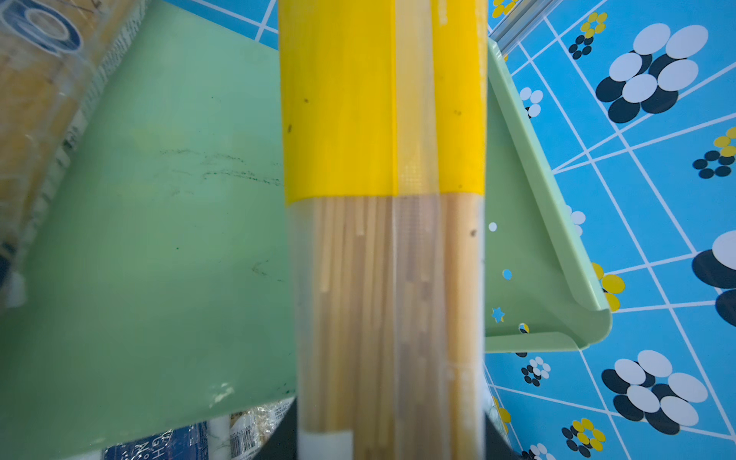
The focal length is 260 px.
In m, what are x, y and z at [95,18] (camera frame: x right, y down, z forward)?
(-0.109, -0.070, 0.098)

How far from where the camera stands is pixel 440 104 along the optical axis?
2.65 inches

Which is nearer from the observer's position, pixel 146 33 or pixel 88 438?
pixel 88 438

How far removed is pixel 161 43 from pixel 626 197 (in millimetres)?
555

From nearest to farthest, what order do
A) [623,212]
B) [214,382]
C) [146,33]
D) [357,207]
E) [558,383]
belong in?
[357,207] < [214,382] < [146,33] < [623,212] < [558,383]

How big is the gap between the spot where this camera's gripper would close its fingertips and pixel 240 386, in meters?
0.055

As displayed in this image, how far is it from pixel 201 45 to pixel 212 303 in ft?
0.439

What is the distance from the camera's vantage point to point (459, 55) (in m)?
0.068

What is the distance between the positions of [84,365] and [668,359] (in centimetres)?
59.9

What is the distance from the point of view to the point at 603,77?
0.407 meters

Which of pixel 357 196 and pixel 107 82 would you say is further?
pixel 107 82

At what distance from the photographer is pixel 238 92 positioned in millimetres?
147

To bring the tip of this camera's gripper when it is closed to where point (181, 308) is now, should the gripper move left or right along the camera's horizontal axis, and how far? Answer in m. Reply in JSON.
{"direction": "left", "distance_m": 0.075}

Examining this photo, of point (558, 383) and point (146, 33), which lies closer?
point (146, 33)

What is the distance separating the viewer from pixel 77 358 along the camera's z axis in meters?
0.079

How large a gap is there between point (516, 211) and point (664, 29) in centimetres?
43.6

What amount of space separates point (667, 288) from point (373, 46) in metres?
0.521

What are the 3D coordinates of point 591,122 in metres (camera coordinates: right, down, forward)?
(0.347, -0.145, 0.424)

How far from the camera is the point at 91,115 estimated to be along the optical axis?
0.099 m

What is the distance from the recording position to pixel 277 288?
11.9 cm

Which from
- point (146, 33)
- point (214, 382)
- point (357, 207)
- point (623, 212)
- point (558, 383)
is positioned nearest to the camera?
point (357, 207)

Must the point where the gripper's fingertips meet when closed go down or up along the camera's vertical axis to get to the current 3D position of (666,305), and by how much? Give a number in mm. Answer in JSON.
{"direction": "down", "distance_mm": 70}

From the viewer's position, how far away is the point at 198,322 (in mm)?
98

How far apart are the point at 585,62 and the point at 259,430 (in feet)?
2.214

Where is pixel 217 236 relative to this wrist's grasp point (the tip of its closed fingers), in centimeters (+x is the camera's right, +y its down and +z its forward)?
(-7.2, -4.2, 1.8)

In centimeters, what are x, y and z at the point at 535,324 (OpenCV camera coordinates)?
(8.4, 5.5, 14.0)

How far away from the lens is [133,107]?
0.114 m
